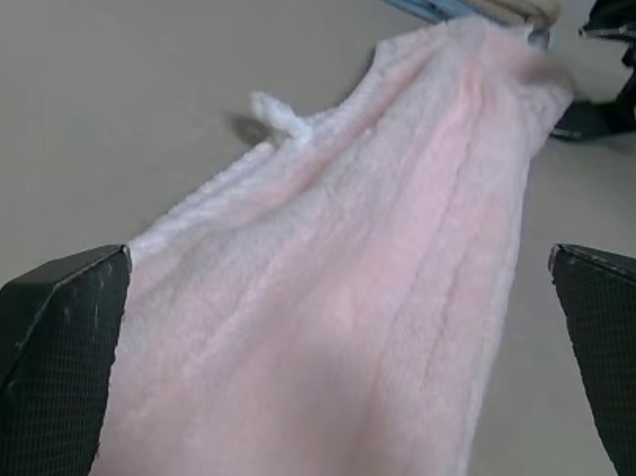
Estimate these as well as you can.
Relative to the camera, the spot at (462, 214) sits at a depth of 25.2 centimeters.
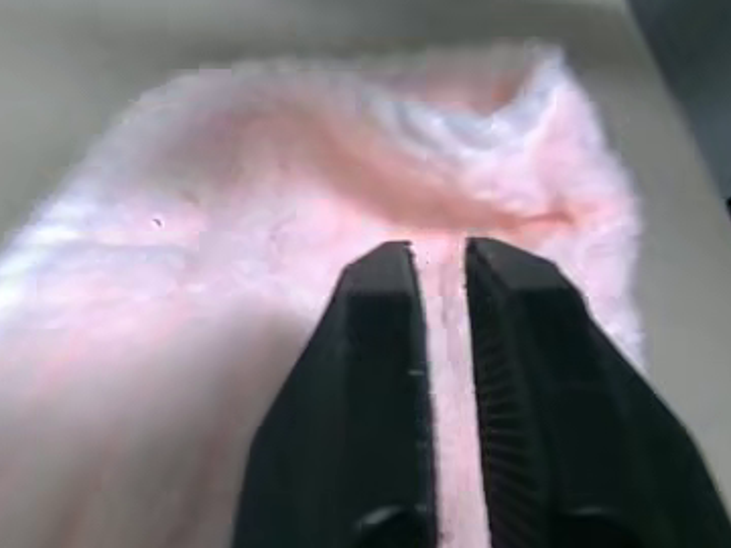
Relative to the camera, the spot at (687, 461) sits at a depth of 6.7 centimeters.
